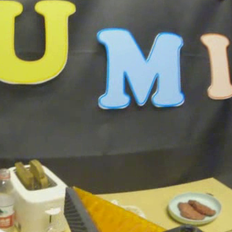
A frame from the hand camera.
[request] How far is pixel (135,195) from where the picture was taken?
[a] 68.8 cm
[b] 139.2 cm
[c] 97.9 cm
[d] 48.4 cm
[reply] a
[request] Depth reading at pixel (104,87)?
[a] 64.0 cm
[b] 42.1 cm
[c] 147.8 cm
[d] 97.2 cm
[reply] a
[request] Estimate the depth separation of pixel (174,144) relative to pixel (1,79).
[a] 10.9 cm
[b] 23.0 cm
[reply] b
